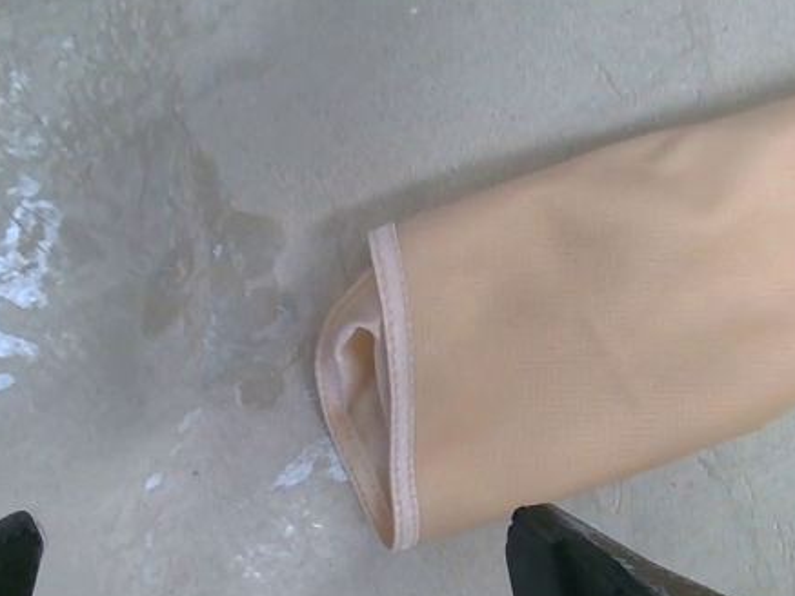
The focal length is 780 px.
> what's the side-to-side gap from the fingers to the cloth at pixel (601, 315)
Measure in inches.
3.3 to the right
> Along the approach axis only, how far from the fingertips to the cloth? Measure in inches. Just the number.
3.1
